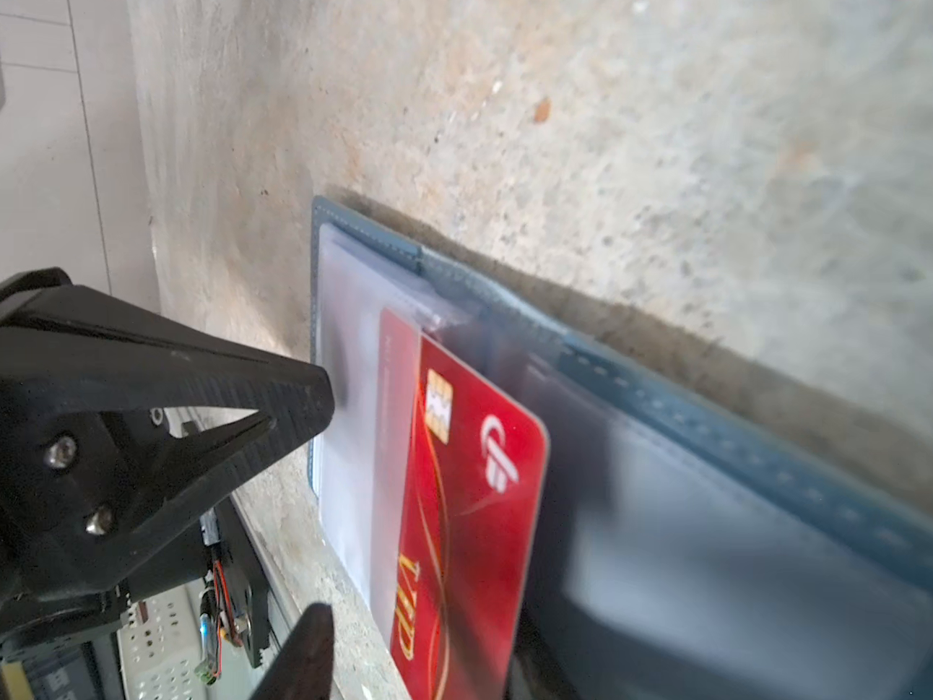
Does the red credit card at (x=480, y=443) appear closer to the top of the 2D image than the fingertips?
Yes
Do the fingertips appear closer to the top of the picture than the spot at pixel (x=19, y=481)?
No
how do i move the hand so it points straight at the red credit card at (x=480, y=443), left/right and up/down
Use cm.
Right: 1.4cm / up: 3.9cm
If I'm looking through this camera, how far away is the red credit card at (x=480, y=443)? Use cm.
8.1cm
